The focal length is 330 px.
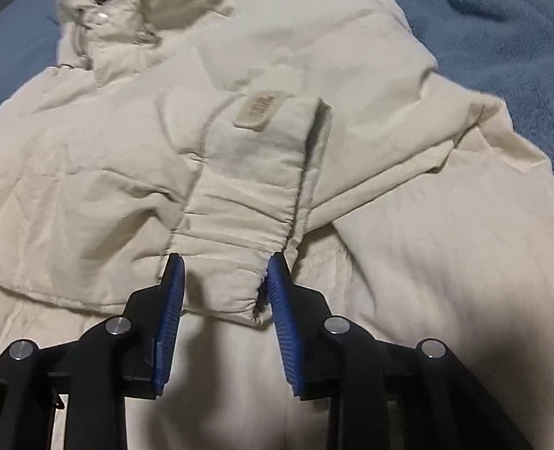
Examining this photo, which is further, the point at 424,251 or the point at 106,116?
the point at 106,116

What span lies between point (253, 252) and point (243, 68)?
0.135m

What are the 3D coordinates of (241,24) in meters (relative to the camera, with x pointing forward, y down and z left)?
(0.222, -0.157, 0.024)

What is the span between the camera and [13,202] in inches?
7.45

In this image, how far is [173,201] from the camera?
0.469ft

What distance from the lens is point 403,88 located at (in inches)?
5.25

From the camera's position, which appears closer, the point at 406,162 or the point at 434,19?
the point at 406,162

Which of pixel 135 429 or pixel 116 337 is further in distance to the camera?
pixel 135 429

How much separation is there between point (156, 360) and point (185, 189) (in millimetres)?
87

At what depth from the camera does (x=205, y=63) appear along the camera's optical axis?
22.6 cm

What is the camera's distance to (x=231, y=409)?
117mm

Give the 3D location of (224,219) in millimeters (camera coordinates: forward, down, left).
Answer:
(136, -2, 22)

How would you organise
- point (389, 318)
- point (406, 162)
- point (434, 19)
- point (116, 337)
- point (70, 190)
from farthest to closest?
point (434, 19), point (70, 190), point (406, 162), point (389, 318), point (116, 337)

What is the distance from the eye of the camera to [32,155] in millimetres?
200

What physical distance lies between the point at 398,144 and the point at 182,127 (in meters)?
0.098

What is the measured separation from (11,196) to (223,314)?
0.653 feet

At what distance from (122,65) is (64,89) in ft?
0.287

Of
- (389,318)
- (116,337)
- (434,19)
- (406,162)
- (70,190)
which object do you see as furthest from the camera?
(434,19)

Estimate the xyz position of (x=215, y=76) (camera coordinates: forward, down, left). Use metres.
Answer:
(0.214, -0.106, 0.042)

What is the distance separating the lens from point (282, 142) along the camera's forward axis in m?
0.131

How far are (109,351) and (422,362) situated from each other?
0.074 metres

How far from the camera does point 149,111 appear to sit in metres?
0.158

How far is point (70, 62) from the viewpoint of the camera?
1.024ft
